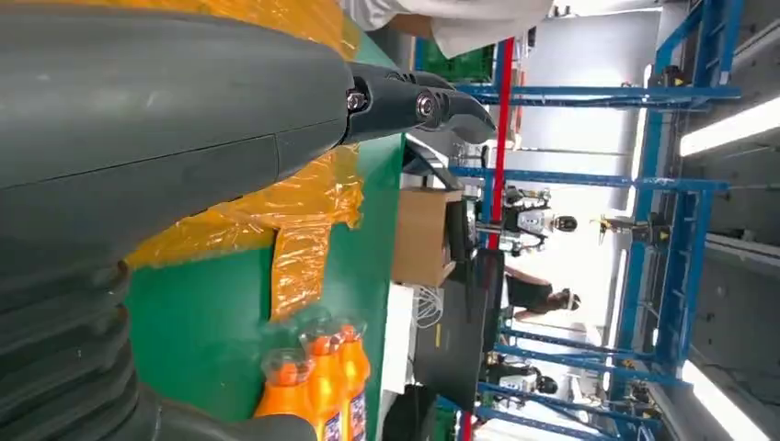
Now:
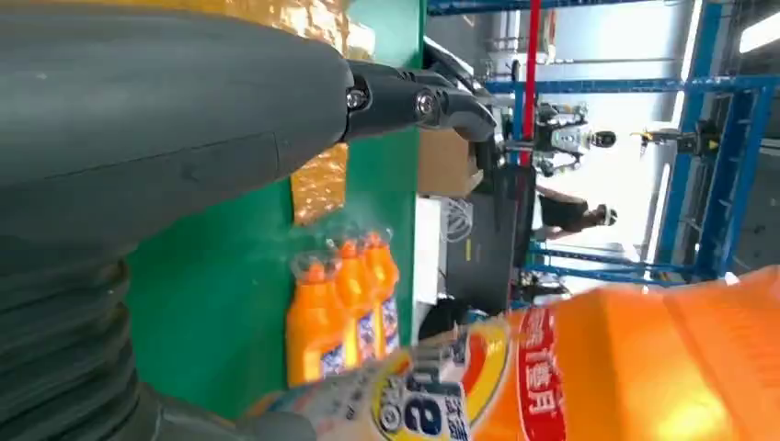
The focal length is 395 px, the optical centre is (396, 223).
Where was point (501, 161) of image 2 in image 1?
[474, 252]
